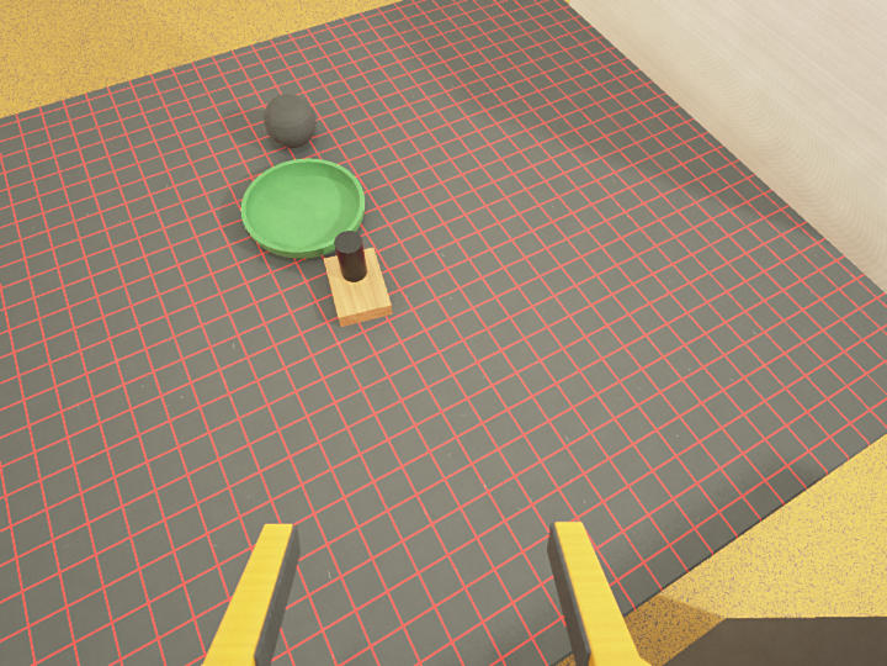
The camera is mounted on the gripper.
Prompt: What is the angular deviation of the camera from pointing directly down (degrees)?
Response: ~28 deg.

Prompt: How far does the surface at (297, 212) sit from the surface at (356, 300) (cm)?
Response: ~11.9 cm.

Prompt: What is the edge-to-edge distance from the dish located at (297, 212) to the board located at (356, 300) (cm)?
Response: ~0.9 cm.

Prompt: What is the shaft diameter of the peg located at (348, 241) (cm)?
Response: ~2.2 cm.

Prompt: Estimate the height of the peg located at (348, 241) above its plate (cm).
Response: ~4.0 cm.

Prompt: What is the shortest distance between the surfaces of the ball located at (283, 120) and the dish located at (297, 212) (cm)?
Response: ~2.1 cm.

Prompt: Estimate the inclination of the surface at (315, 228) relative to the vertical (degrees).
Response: ~90 deg.

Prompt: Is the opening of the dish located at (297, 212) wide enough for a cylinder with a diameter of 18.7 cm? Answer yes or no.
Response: No.

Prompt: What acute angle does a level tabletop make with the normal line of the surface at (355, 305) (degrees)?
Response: ~89 deg.

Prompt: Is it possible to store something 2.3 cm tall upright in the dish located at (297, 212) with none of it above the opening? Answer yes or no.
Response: No.

